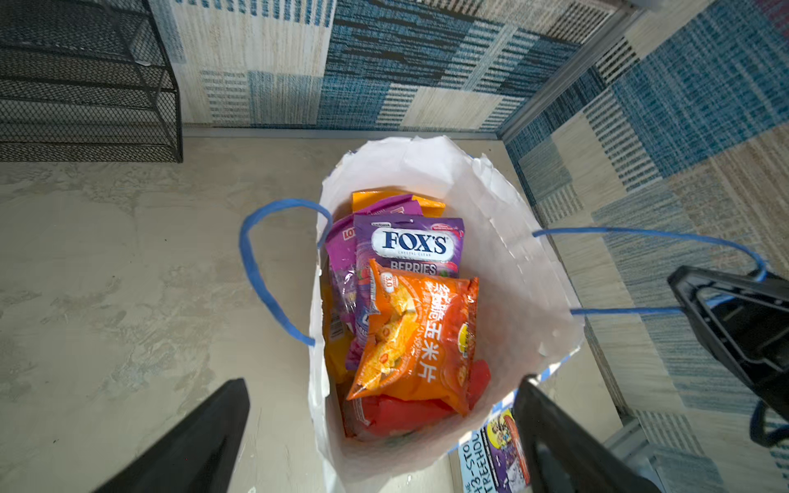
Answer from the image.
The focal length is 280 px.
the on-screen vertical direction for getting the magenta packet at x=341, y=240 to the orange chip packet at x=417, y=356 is down
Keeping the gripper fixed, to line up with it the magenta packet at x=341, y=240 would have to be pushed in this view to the right.
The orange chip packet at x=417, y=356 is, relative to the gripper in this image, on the right.
